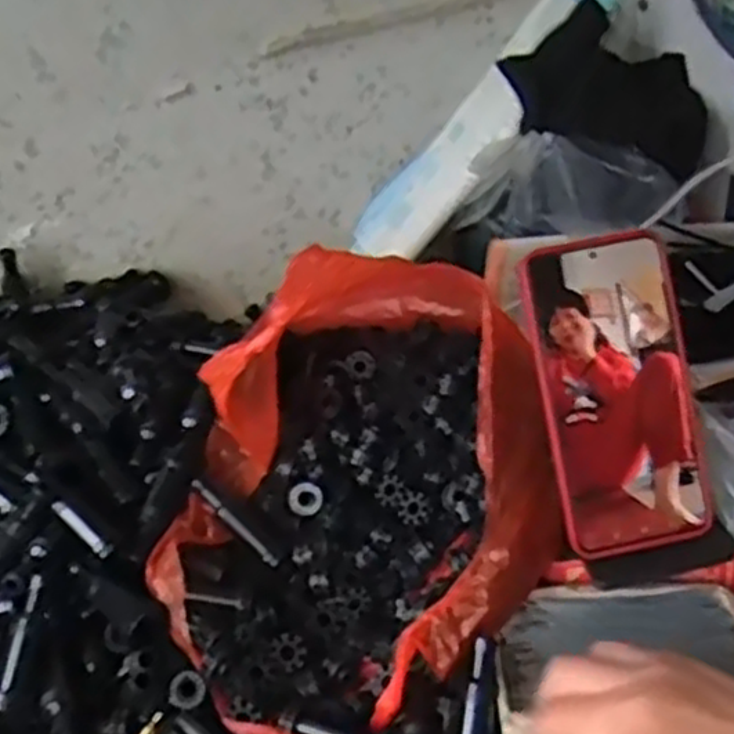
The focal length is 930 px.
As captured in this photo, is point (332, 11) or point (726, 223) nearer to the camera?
point (332, 11)

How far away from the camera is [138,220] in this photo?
725 mm

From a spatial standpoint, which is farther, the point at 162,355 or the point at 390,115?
the point at 390,115

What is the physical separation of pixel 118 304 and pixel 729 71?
554mm

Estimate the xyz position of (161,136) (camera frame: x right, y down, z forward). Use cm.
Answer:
(-15.5, -17.4, 70.9)

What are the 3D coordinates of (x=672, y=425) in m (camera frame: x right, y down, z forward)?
(0.160, 0.031, 0.484)

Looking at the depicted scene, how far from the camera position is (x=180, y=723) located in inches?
17.94

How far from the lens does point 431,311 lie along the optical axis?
1.946 ft

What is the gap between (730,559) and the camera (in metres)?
0.487

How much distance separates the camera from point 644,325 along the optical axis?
0.482 m

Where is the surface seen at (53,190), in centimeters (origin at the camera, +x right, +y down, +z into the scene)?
(-22.4, -12.7, 67.7)

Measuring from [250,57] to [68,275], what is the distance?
0.713ft

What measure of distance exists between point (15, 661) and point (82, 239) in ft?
1.127

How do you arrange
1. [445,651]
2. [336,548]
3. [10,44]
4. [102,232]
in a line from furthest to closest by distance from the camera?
[102,232] → [10,44] → [336,548] → [445,651]

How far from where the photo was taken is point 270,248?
2.610ft

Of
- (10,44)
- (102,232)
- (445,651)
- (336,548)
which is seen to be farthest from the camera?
(102,232)

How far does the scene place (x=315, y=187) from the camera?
780mm

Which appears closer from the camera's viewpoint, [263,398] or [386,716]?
[386,716]

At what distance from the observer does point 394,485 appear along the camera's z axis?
21.01 inches

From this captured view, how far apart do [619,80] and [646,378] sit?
40.9 centimetres

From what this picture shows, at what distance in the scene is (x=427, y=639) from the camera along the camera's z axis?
45.0 cm

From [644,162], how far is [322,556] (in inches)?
17.84

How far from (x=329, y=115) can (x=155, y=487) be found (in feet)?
1.230
